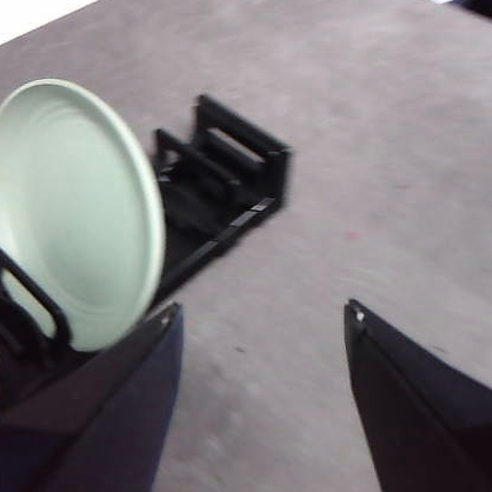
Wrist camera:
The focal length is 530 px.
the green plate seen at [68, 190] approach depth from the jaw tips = 27.8 centimeters.
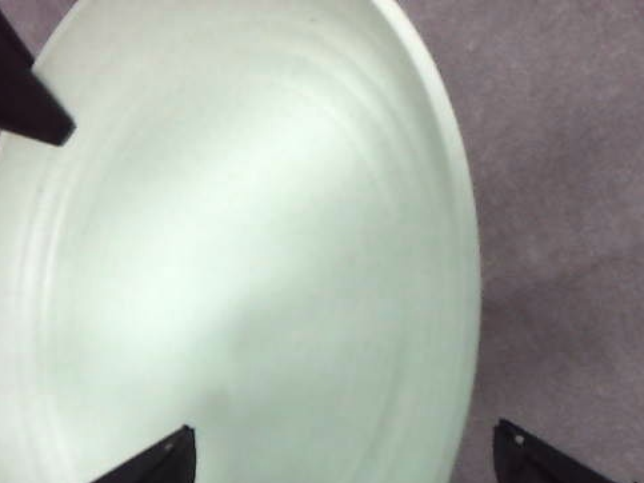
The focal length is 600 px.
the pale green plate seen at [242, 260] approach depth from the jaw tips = 6.9 centimeters.
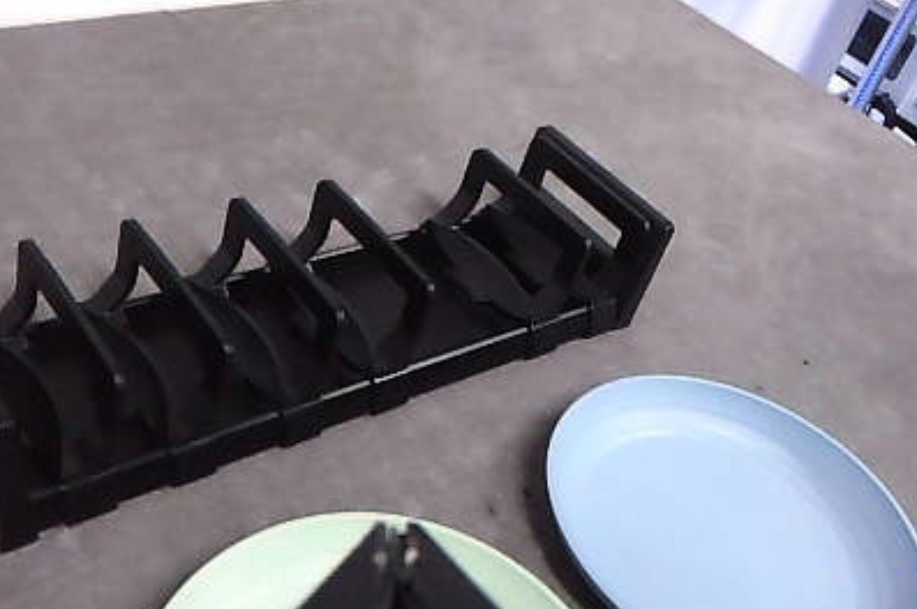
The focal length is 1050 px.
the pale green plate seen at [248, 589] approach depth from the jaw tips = 26.7 centimeters.
